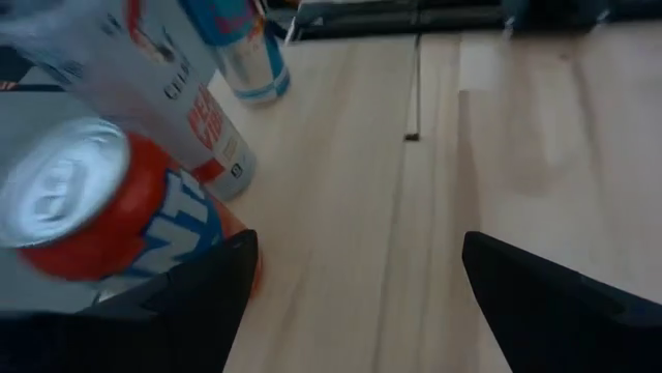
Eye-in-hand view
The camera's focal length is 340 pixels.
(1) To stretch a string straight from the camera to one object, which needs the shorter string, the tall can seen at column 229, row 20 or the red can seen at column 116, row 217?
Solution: The red can
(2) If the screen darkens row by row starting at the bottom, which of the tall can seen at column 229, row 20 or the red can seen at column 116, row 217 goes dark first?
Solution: The red can
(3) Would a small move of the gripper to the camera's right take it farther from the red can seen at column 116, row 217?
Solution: Yes
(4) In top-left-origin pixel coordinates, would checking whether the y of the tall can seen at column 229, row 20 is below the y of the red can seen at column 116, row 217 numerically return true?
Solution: Yes
